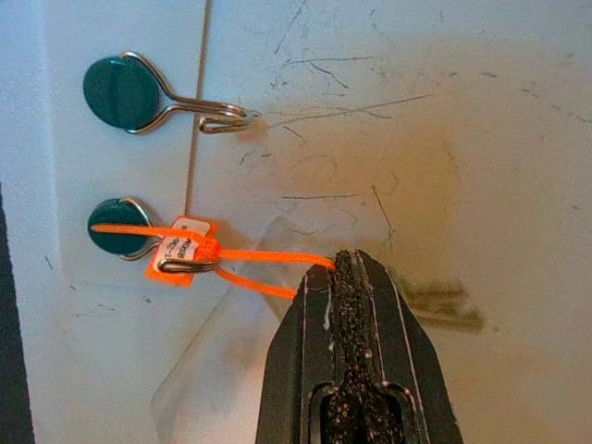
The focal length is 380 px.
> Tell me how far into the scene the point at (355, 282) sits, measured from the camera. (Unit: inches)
3.5
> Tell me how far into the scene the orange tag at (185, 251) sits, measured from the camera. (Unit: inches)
4.7
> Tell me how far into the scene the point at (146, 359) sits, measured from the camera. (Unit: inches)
5.4
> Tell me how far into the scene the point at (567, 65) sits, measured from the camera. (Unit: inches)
4.2
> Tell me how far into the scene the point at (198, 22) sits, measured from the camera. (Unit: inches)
3.7
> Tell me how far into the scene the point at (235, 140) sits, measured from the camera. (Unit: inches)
4.3
